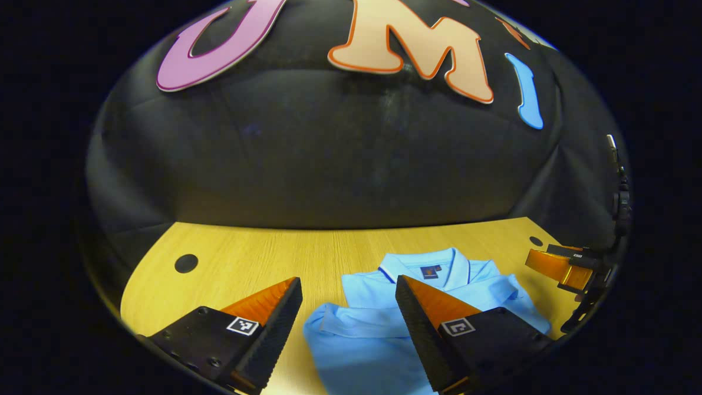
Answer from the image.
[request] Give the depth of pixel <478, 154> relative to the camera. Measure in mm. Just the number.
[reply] 306
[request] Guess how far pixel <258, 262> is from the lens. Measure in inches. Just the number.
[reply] 9.9
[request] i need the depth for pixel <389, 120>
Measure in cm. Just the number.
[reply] 25.8
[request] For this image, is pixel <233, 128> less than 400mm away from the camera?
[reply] yes
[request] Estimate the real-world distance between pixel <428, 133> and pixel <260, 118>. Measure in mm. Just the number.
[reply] 261
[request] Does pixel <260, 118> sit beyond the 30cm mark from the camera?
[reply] no
